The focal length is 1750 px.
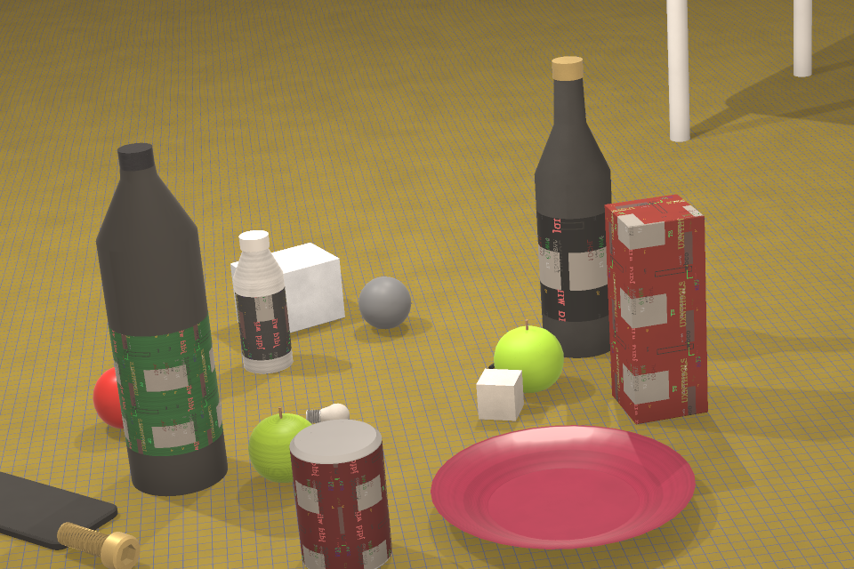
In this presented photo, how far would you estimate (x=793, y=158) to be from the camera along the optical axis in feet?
7.700

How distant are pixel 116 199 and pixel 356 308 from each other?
1.657 ft

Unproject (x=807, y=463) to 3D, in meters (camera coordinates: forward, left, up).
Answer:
(1.532, -0.333, -0.157)

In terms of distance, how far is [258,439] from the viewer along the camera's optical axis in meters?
1.547

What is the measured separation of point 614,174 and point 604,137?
177mm

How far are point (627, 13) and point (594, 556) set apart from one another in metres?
1.976

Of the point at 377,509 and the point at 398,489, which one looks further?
the point at 398,489

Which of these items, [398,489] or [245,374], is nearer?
[398,489]

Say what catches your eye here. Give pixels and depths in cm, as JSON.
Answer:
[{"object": "bottle", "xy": [160, 333], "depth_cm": 150.7}]

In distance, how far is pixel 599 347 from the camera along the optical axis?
1781 millimetres

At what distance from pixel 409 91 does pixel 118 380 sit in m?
1.363

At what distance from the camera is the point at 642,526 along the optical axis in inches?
55.83

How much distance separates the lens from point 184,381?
152.9 cm

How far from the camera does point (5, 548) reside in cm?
149.6

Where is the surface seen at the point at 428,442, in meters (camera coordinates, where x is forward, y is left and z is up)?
(1.626, -0.001, -0.147)

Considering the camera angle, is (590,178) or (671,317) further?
(590,178)

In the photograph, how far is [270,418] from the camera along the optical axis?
156.2cm

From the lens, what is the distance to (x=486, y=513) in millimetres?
1480
